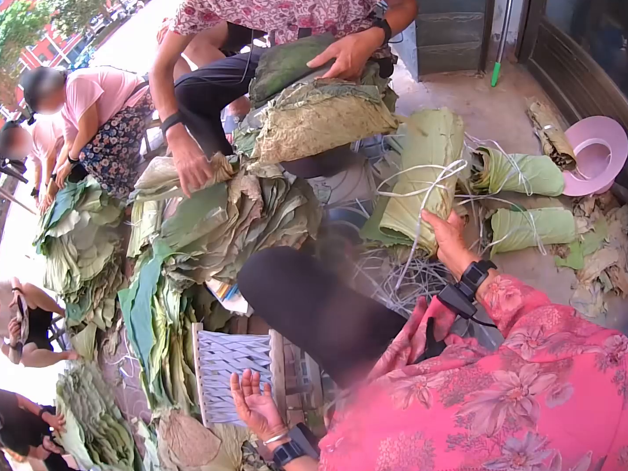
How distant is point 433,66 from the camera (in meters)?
0.753

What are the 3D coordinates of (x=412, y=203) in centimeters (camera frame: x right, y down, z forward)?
(19.1, -6.1, 49.9)

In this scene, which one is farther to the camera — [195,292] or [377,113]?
[195,292]

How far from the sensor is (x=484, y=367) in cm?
20.1

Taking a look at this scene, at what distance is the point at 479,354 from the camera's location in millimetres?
308

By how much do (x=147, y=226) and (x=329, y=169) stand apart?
0.804 meters

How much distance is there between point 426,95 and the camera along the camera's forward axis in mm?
819

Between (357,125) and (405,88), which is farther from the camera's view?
(405,88)

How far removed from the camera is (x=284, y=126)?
0.405 meters

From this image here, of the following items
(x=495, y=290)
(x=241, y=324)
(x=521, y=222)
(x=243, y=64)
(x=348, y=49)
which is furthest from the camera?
(x=241, y=324)

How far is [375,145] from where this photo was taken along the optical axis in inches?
34.43

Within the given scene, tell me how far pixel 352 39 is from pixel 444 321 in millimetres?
529

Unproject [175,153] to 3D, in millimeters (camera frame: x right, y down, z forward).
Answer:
(-326, -187, 554)

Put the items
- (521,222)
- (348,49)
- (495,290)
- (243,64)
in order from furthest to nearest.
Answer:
(243,64) → (521,222) → (348,49) → (495,290)

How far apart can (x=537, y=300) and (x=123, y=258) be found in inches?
54.92

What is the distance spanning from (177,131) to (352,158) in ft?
1.846

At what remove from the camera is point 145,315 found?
66.0 cm

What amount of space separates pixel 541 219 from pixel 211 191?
905 millimetres

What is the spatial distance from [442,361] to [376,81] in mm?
519

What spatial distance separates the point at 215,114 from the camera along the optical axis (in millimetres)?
777

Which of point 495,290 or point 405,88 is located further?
point 405,88

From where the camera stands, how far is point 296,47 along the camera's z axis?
0.492 m

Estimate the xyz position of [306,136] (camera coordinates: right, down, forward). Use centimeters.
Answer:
(-1.4, -15.7, 41.0)
